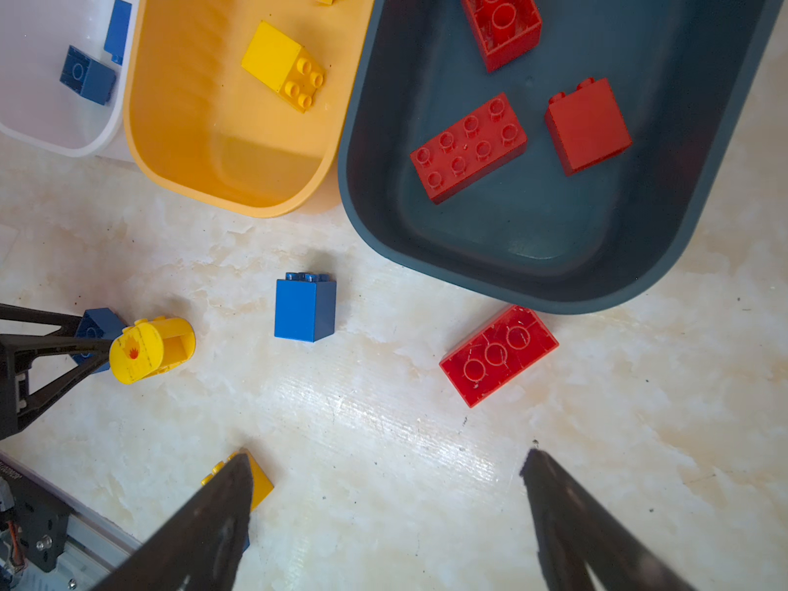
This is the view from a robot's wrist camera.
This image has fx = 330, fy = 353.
**Can you say whether moving the gripper left would take it away from the red lego at column 483, row 142? Yes or no?**
Yes.

**Along the camera's axes, how far is it from the dark blue tub at column 559, row 245 to the red lego at column 483, row 142 in each of left/right, up/down and forward/back? Report lengths in cm.**
5.0 cm left, 5.5 cm up and 1.1 cm back.

